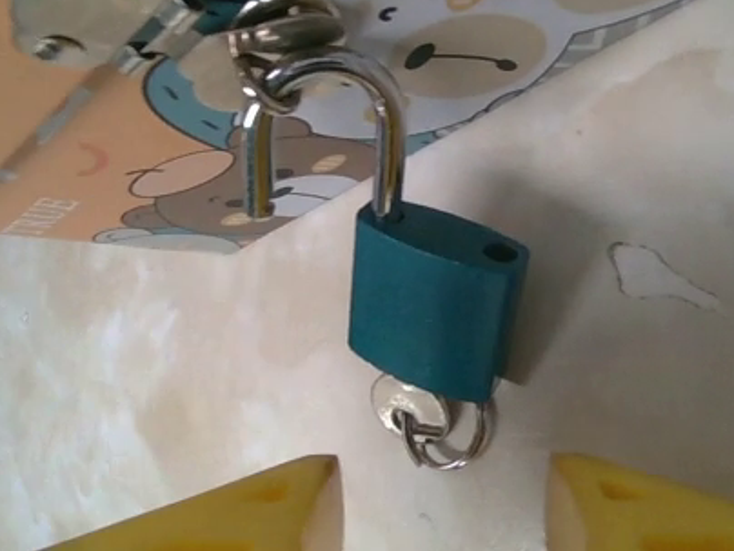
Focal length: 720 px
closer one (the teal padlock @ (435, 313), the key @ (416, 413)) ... The teal padlock.
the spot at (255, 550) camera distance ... 72mm.
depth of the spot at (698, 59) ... 89mm.
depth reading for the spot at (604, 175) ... 98mm.
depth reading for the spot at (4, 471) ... 263mm.
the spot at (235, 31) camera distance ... 80mm.
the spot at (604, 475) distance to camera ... 83mm.
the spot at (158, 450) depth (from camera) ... 186mm.
